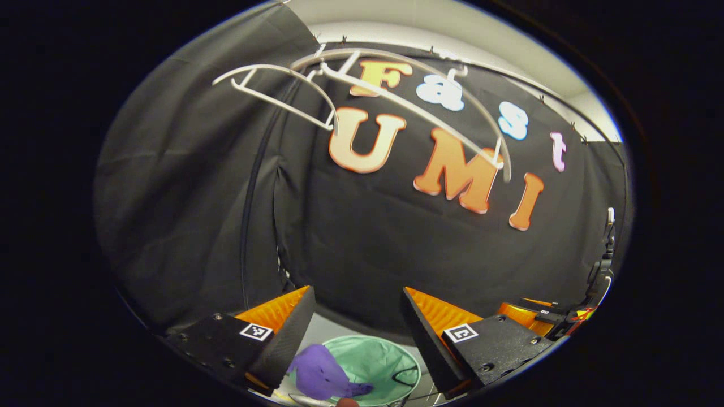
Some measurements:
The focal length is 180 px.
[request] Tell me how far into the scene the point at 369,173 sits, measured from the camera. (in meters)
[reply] 0.733 meters
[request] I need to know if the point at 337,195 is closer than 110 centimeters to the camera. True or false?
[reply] True
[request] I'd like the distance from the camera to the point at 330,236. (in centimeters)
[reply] 85.2 centimeters
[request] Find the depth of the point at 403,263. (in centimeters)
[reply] 76.0 centimeters
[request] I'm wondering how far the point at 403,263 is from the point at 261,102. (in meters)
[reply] 1.047 meters
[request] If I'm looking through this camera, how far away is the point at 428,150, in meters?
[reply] 0.641 meters
